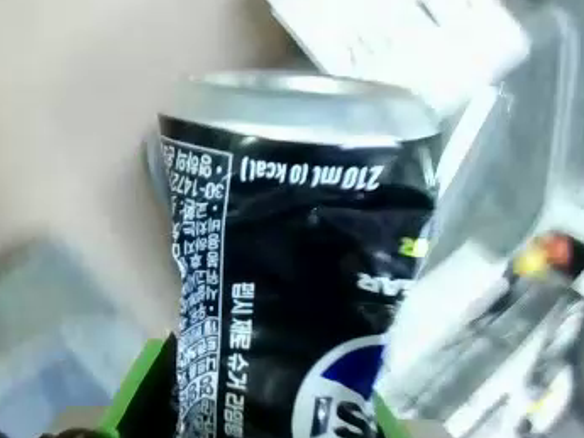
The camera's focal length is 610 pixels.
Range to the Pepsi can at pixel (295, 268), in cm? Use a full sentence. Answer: The distance from the camera to the Pepsi can at pixel (295, 268) is 10.1 centimeters.
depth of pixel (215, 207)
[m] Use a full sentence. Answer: The camera is separated from pixel (215, 207) by 0.100 meters.
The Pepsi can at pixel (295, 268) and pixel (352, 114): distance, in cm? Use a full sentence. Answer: distance from the Pepsi can at pixel (295, 268) to pixel (352, 114) is roughly 2.7 centimeters
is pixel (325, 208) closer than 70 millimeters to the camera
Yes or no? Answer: no
